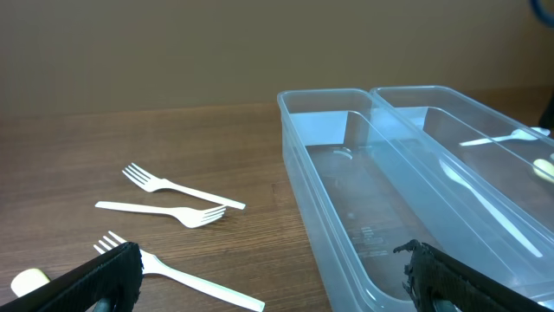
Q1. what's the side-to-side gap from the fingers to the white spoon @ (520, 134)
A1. right 10.9 in

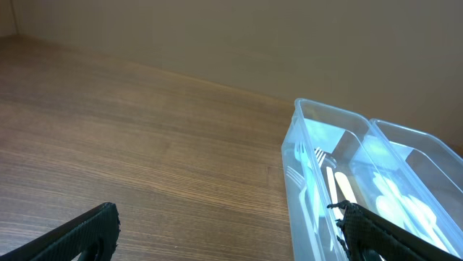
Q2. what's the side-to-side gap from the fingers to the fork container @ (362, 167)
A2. right 8.7 in

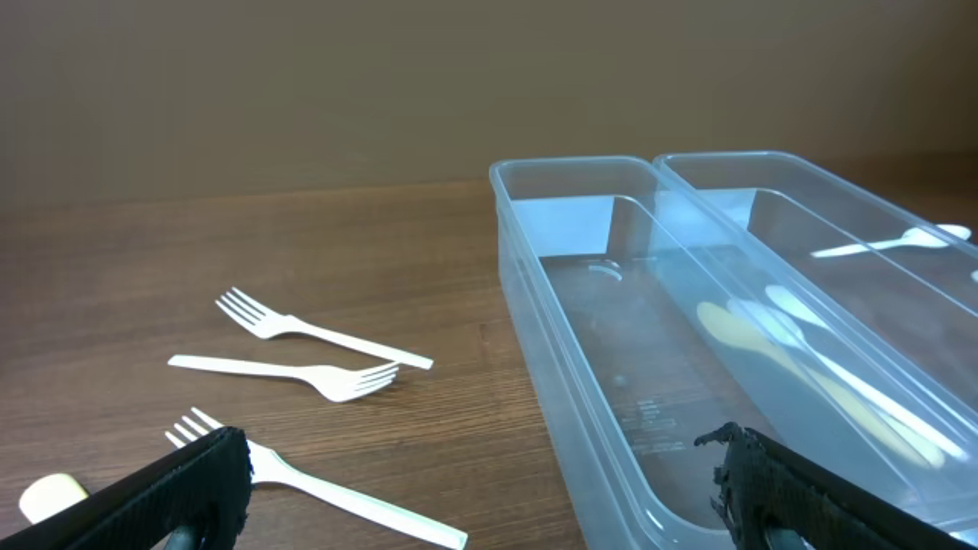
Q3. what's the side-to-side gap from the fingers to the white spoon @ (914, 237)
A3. right 10.9 in

